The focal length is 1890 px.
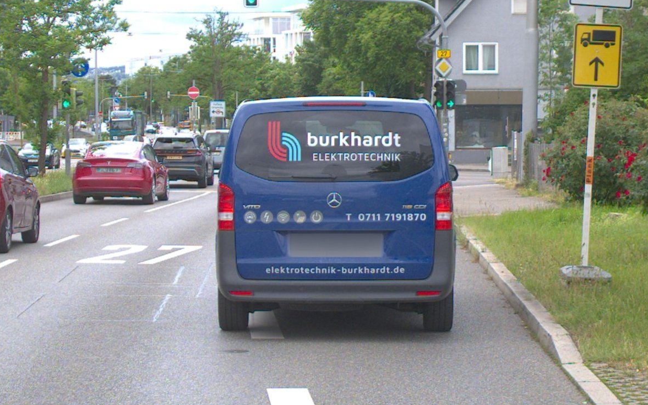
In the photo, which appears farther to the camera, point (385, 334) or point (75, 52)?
point (75, 52)

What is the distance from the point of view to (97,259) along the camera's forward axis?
933 inches

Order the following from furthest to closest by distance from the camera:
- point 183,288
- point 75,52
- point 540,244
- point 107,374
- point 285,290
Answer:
point 75,52 → point 540,244 → point 183,288 → point 285,290 → point 107,374

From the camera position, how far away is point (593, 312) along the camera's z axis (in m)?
14.7

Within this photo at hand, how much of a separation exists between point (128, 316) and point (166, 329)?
3.42ft

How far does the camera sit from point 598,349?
1309 centimetres

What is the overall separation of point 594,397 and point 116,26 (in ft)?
133

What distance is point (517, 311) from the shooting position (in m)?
17.1

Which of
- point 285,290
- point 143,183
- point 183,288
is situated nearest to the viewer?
point 285,290

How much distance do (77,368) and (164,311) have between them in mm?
4415

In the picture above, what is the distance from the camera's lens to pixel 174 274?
69.6 feet

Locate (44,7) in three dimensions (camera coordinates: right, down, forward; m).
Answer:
(-7.36, -5.08, 49.39)

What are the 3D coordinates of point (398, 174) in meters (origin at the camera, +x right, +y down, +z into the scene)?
(0.55, -0.20, 13.85)

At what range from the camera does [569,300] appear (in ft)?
54.7

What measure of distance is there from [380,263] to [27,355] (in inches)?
104

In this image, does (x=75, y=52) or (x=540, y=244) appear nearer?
(x=540, y=244)

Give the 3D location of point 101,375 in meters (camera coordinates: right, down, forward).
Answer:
(-1.45, 1.12, 12.27)

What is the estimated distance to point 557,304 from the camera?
1640 cm

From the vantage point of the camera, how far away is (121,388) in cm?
1168

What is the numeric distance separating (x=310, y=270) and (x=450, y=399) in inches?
112

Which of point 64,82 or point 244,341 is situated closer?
point 244,341

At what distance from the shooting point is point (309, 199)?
13834mm

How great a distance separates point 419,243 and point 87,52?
36185mm
